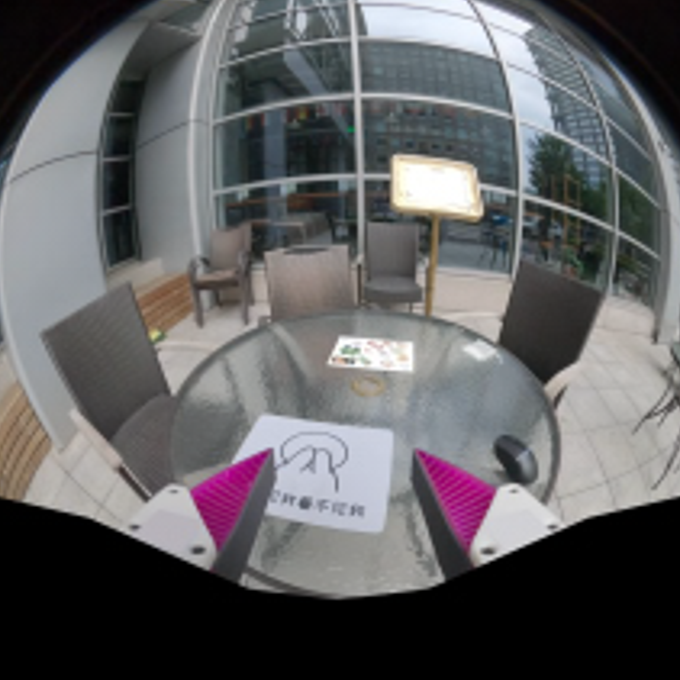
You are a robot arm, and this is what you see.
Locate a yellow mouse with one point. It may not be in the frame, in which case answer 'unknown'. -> unknown
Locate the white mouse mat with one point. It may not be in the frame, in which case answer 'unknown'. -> <314, 481>
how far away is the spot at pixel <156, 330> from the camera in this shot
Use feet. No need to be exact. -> 9
